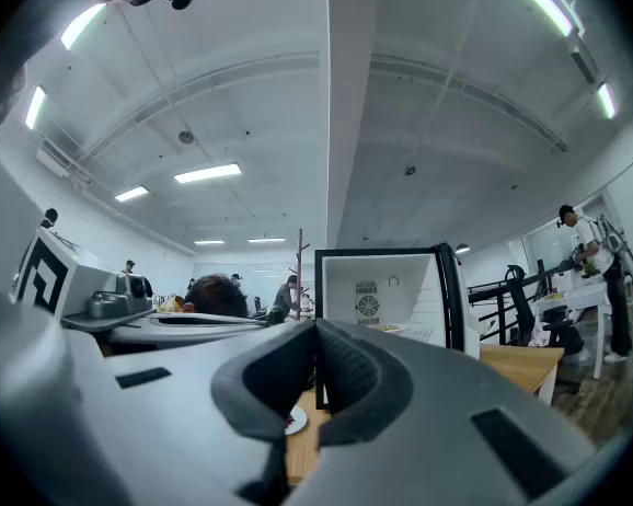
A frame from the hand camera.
Q1. How far apart, point to point, are the fridge at (389, 291) and point (204, 197) (feet)? Round it. Don't use digits. It may not be in the frame, in which case answer None.
A1. Fourteen feet.

Q2. What's the distance from my viewpoint to point (343, 182) (feet)? Round it. Don't use digits.
A2. Five feet.

